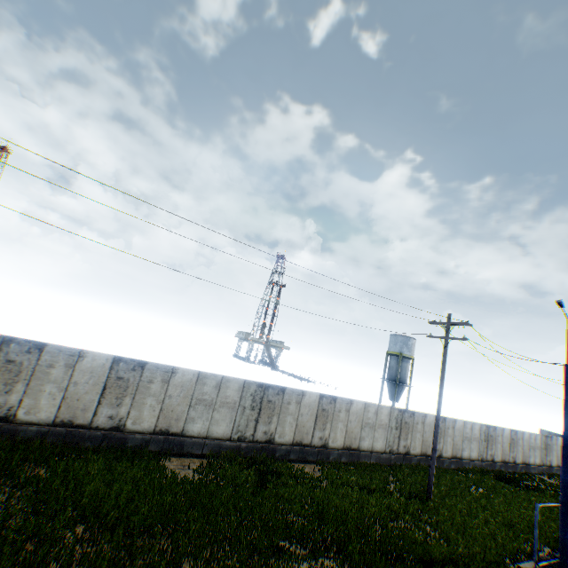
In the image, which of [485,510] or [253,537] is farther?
[485,510]

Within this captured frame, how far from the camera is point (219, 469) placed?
12.0 meters

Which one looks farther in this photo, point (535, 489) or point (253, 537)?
point (535, 489)

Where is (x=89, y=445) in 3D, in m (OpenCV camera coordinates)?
(-7.55, 6.24, 11.01)

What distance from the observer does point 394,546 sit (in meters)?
9.80

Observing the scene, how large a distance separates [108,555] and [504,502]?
2054 cm

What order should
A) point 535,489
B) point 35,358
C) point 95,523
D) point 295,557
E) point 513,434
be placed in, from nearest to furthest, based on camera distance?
point 95,523 < point 295,557 < point 35,358 < point 535,489 < point 513,434

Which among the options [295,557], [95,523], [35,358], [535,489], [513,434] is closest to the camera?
[95,523]

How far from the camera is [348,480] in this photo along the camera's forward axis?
14477 millimetres

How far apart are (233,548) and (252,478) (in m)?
3.51

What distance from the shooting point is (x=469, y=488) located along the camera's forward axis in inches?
689

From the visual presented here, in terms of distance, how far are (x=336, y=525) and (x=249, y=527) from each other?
3736mm

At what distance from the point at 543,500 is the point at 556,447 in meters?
17.2

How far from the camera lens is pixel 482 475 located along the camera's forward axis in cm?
2114

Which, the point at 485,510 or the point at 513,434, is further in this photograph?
the point at 513,434

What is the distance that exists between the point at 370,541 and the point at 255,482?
4.48m

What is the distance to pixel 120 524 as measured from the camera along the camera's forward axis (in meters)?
7.57

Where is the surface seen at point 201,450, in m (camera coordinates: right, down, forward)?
(-3.90, 7.83, 13.36)

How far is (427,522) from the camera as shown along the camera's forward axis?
12.1 m

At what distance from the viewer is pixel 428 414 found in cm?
2112

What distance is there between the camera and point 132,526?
7609 mm

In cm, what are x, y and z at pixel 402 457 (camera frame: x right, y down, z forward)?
(811, 1188, 1944)

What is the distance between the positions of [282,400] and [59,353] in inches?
413
